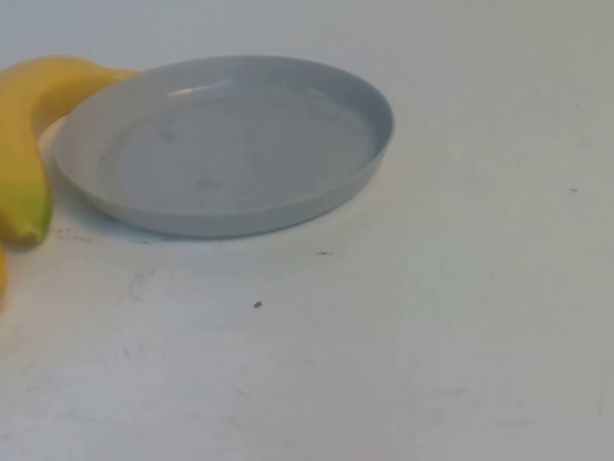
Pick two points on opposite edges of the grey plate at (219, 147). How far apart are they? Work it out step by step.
Real size ≈ 17.9 cm
Opposite edges: (56, 156), (388, 137)
Apparent size = √((388 − 56)² + (156 − 137)²) = 333 px
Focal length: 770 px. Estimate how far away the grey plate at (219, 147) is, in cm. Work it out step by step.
Depth = focal length × real size ÷ apparent size = 770 × 17.9 ÷ 333 = 41.4 cm
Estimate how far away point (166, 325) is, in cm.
33.6
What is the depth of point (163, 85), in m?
0.48
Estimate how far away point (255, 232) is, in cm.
38.8
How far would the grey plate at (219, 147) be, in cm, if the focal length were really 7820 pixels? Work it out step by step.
Depth = focal length × real size ÷ apparent size = 7820 × 17.9 ÷ 333 = 420.4 cm
